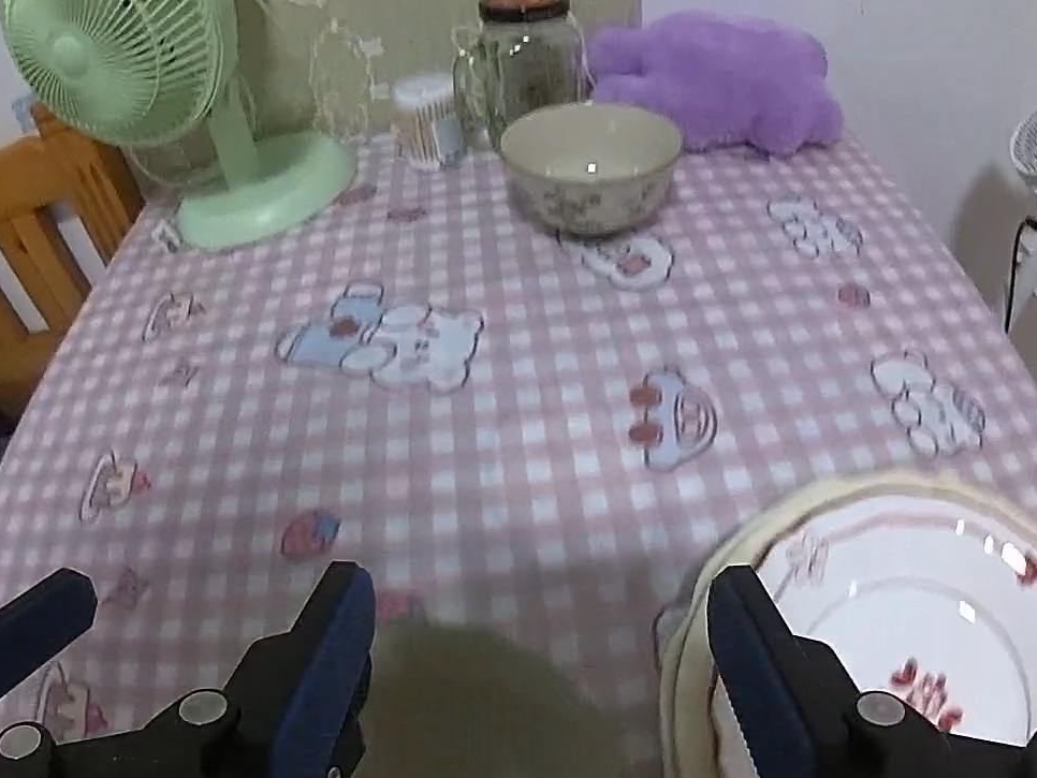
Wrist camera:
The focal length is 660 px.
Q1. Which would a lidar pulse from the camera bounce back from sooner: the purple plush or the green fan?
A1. The green fan

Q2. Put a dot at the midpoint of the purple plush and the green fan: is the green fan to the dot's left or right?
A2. Left

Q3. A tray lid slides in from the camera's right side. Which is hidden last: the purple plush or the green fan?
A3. The green fan

